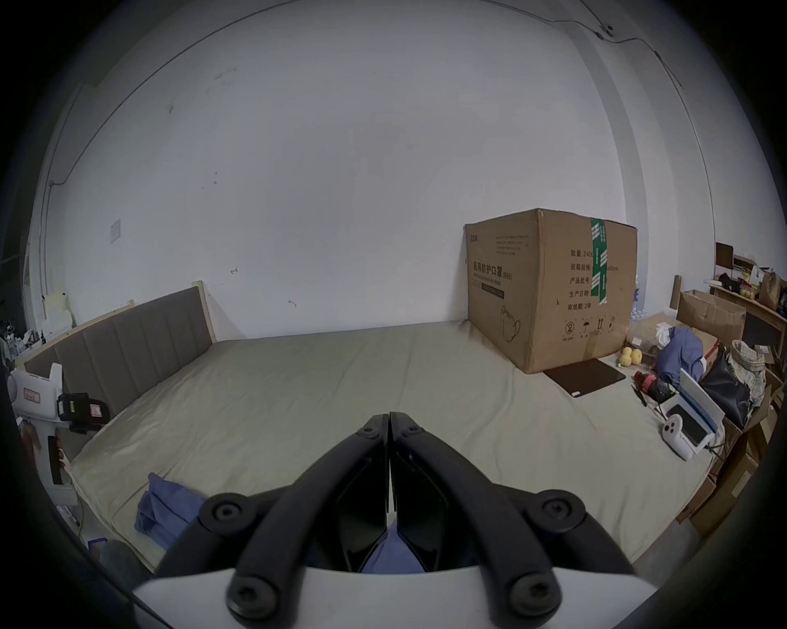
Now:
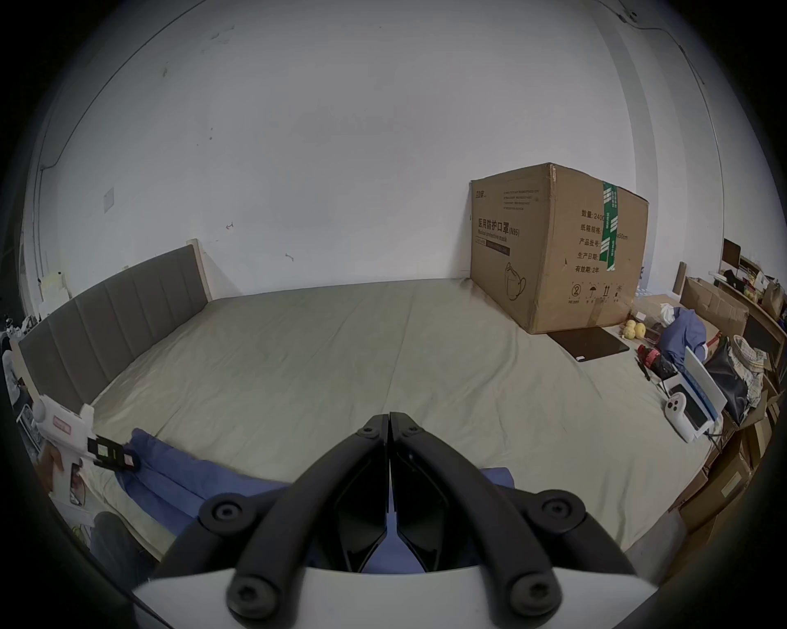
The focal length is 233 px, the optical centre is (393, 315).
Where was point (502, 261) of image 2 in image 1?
[497, 304]
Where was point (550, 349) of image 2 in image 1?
[546, 388]
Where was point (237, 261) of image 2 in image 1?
[241, 304]
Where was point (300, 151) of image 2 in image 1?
[302, 199]
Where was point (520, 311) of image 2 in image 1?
[516, 352]
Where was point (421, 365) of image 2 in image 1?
[422, 412]
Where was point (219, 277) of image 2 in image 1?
[223, 319]
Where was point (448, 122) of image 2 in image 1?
[441, 167]
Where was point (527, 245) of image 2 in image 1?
[520, 288]
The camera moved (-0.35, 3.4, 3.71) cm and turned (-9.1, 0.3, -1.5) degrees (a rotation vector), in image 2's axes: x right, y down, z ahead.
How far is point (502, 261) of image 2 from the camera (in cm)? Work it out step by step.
Match in image 1: (497, 304)
Lens distortion: too large to triangulate
Estimated depth ≈ 79.6 cm
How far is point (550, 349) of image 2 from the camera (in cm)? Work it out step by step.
Match in image 1: (546, 388)
Lens distortion: too large to triangulate
Estimated depth ≈ 55.1 cm
